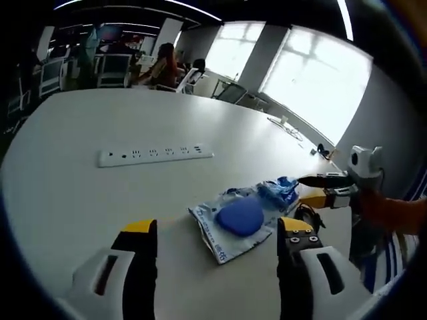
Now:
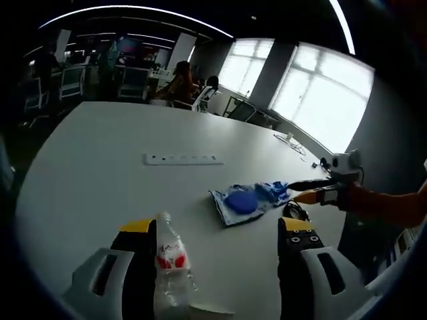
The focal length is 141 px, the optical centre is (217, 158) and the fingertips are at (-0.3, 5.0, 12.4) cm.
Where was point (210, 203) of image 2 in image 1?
[194, 226]
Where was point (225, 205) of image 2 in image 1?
[217, 227]
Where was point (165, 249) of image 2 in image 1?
out of view
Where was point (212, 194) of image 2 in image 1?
[194, 214]
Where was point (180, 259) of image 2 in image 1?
out of view
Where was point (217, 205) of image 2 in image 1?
[203, 232]
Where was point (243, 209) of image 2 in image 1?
[244, 230]
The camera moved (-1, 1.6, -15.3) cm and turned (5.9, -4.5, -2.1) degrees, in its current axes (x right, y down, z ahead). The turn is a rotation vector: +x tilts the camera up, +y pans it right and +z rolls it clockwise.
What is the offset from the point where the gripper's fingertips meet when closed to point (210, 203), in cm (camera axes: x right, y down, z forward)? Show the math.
In image 1: (194, 226)
Lens distortion: too large to triangulate
Depth by eye ≈ 35.8 cm
Right of the camera ≈ -1.9 cm
Down from the camera ≈ 11.6 cm
From the fingertips = (right, down, depth) − fingertips = (-1.9, 11.6, 35.8) − (-0.3, 5.0, 12.4) = (-1.6, 6.6, 23.4) cm
Is that point where the fingertips would close? no
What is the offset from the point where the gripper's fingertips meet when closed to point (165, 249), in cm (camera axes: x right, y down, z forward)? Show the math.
In image 1: out of view, so can't triangulate
Depth by eye ≈ 17.1 cm
Right of the camera ≈ -7.9 cm
Down from the camera ≈ 13.9 cm
From the fingertips = (right, down, depth) − fingertips = (-7.9, 13.9, 17.1) − (-0.3, 5.0, 12.4) = (-7.6, 8.9, 4.7) cm
Is that point where the fingertips would close? no
